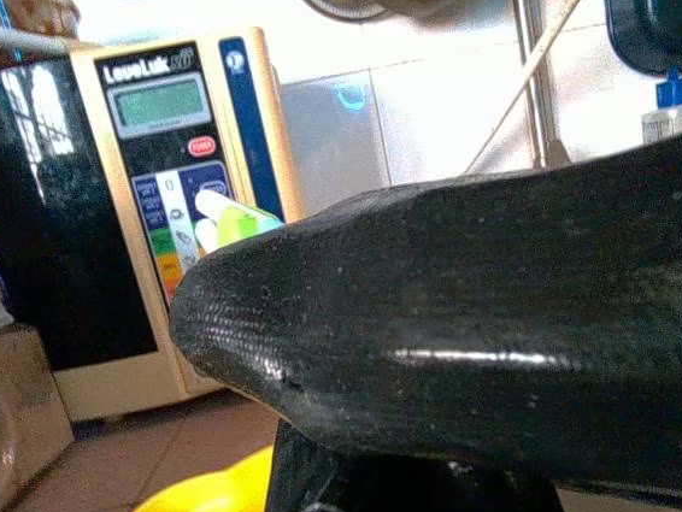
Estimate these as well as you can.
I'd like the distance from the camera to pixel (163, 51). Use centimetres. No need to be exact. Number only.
35

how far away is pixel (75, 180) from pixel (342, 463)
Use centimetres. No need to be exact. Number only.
36

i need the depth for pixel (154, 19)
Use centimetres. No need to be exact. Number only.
51

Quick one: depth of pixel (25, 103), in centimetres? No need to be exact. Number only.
35

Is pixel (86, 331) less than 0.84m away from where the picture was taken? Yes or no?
Yes.

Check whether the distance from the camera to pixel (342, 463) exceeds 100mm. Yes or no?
No.

